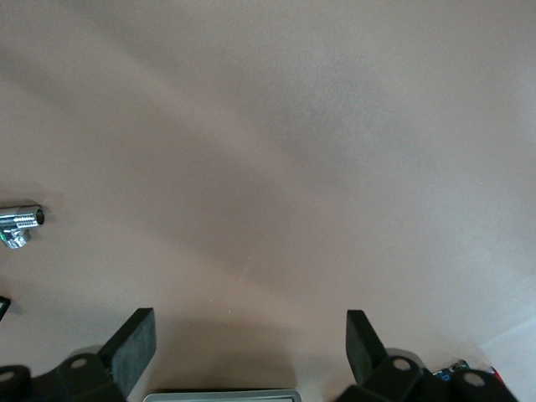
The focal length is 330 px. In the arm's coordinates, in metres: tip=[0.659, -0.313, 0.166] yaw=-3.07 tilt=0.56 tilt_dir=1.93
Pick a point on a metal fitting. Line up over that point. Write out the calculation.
Metal fitting: pixel (18, 219)
Spot straight below the gripper: (225, 165)
Offset right in the picture ≈ -0.183 m
Offset up in the picture ≈ -0.024 m
Picture right, in the arm's axes = (cos(yaw), sin(yaw)) = (cos(-3.07), sin(-3.07)) = (-0.997, -0.072)
Picture up, in the arm's axes = (-sin(yaw), cos(yaw)) = (0.072, -0.997)
Move = offset right · picture right + offset up · picture up = -0.183 · (-0.997, -0.072) + (-0.024) · (0.072, -0.997) = (0.181, 0.037) m
New position = tip + move = (0.659, -0.313) + (0.181, 0.037) = (0.840, -0.276) m
Length of the move = √(0.181² + 0.037²) = 0.185 m
Lined up to begin with (within 0.02 m)? 0.185 ≥ 0.02, so no
